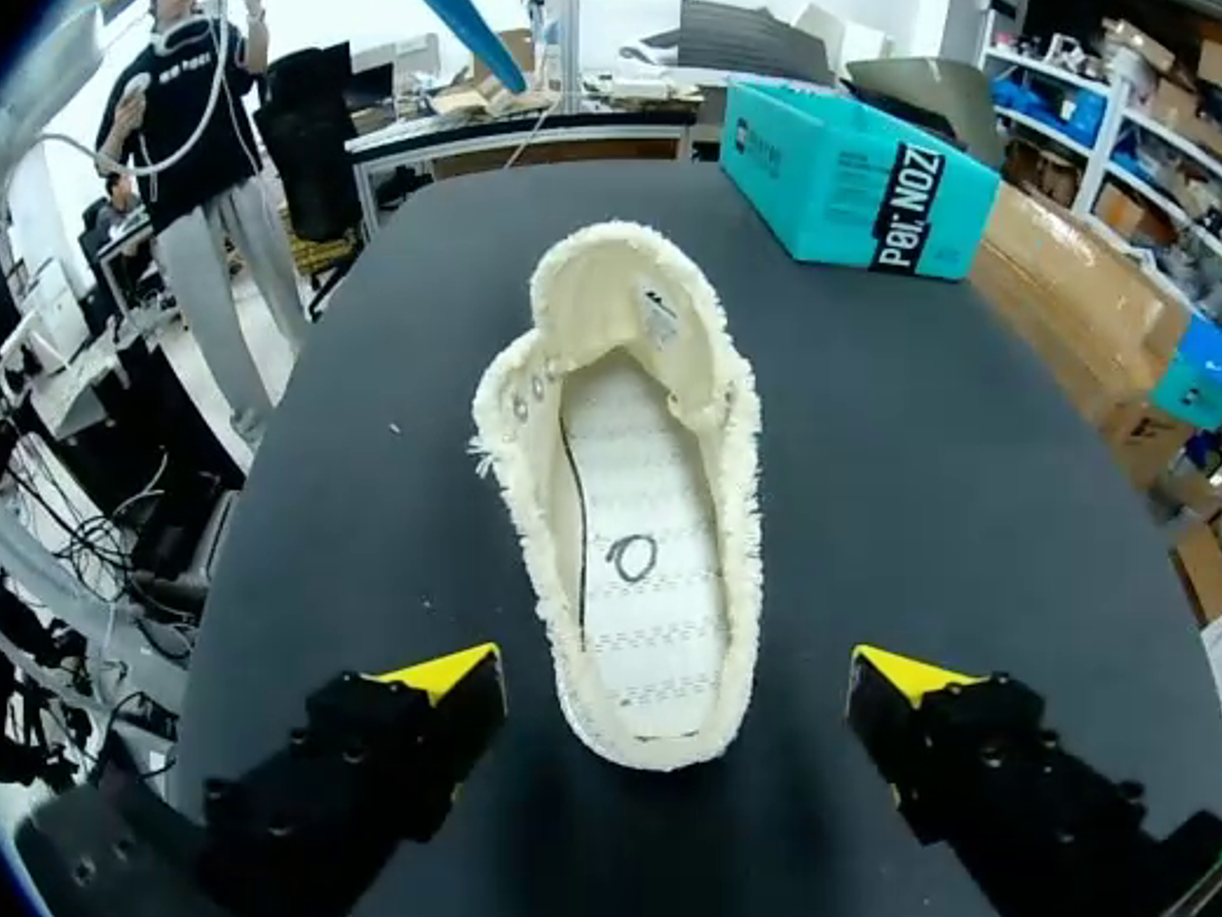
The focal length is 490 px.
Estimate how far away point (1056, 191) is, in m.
1.854
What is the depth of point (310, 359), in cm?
31.4
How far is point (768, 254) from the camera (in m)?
0.453
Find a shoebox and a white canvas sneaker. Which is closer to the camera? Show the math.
Shoebox: pixel (847, 181), depth ~ 37.8 cm
White canvas sneaker: pixel (655, 568), depth ~ 21.2 cm
Comparison: 21.2 < 37.8
Closer: white canvas sneaker
